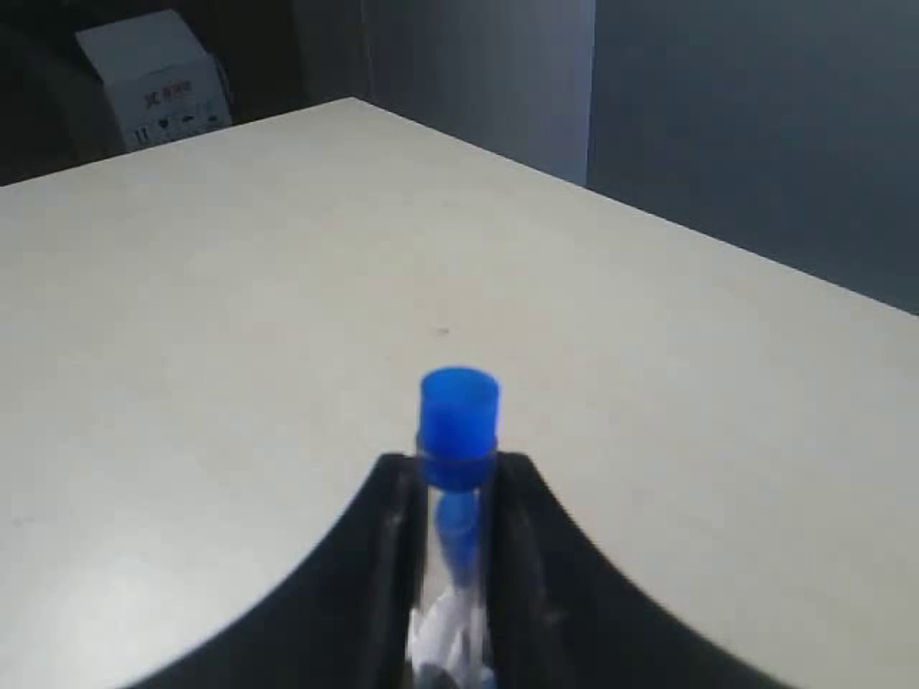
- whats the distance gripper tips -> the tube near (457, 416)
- 2.7 centimeters
